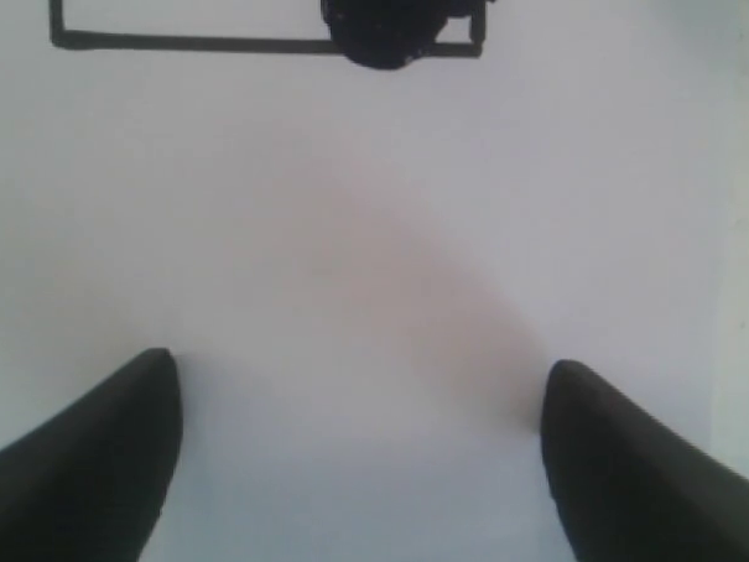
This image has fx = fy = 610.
Point to the square. 223,42
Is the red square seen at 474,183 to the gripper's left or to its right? I can't find the red square in this picture.
